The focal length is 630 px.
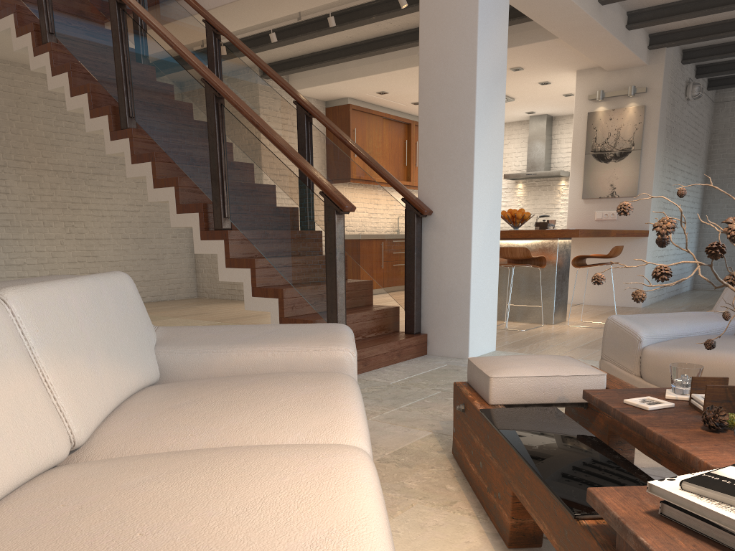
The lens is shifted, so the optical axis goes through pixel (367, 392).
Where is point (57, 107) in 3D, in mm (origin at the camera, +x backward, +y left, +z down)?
(-7610, 3776, -3457)

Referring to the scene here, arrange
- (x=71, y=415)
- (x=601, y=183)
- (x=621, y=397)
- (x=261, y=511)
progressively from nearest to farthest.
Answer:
1. (x=261, y=511)
2. (x=71, y=415)
3. (x=621, y=397)
4. (x=601, y=183)

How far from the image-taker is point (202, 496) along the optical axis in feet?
3.41

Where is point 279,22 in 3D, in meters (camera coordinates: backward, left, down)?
(-6.48, 0.91, -3.83)

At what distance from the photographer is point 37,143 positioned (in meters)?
7.48

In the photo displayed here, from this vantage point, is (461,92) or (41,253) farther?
(41,253)

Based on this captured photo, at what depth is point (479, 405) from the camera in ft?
6.93

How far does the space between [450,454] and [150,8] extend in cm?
540

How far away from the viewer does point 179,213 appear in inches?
180

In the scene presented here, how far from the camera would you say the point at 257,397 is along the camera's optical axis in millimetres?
1702

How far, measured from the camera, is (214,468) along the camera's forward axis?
1174 mm

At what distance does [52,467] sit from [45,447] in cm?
7

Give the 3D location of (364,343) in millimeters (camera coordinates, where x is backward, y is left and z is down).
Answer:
(-4272, 17, -333)

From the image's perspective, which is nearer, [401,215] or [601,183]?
[401,215]

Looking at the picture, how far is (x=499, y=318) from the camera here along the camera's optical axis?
656 centimetres

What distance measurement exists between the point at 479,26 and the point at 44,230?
5.96 meters

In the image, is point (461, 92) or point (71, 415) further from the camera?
point (461, 92)

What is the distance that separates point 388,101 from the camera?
9185 millimetres

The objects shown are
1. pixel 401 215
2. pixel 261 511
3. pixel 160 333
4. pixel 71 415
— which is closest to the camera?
pixel 261 511

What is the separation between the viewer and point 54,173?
769 cm

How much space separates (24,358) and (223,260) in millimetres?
3192

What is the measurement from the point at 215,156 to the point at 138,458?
345 centimetres

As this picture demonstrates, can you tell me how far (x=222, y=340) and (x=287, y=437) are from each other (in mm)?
919
